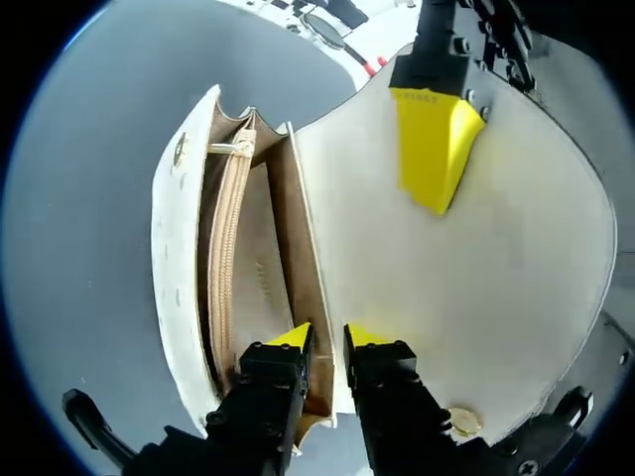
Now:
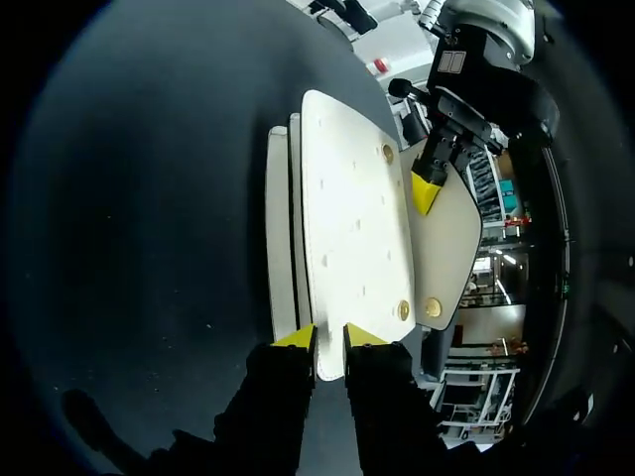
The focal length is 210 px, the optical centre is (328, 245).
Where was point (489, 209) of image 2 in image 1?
hidden
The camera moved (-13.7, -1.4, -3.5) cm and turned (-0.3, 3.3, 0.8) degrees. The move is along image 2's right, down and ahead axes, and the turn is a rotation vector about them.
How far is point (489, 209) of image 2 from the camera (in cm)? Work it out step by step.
In image 1: hidden, so can't triangulate
Depth by eye ≈ 197.0 cm
